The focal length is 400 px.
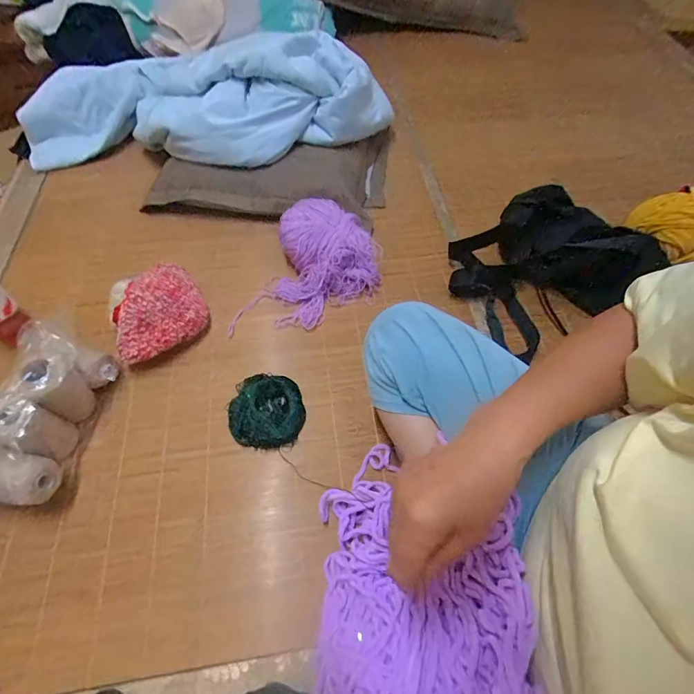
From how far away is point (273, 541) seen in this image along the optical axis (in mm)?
516

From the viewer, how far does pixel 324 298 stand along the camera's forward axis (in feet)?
2.295

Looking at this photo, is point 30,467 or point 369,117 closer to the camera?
point 30,467

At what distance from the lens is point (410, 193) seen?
866 mm

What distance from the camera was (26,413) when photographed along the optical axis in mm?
479

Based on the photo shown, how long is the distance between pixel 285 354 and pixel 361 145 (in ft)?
1.677

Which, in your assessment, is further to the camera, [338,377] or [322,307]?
[322,307]

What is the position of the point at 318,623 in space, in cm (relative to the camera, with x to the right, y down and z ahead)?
(-3.4, 32.7, 47.2)

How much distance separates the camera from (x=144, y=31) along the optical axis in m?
1.118

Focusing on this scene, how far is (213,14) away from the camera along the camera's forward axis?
1046 millimetres

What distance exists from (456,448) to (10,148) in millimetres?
1573

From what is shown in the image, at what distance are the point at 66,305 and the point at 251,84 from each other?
528 mm

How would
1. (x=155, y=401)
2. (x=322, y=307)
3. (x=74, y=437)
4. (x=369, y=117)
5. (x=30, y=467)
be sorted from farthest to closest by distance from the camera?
(x=369, y=117) → (x=322, y=307) → (x=155, y=401) → (x=74, y=437) → (x=30, y=467)

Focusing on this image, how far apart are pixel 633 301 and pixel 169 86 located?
99.5 cm

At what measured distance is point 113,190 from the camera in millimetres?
833

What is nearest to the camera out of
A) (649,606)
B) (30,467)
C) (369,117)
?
(649,606)

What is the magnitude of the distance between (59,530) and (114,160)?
30.63 inches

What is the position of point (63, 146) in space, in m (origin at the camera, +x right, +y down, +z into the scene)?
(-0.638, -0.453, 0.900)

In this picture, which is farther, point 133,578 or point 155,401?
point 155,401

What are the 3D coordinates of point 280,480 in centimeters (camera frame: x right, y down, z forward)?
(-9.2, 18.3, 54.9)

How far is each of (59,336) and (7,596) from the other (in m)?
0.318

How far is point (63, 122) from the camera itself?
2.970 ft

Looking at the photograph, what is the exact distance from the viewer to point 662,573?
0.245 m
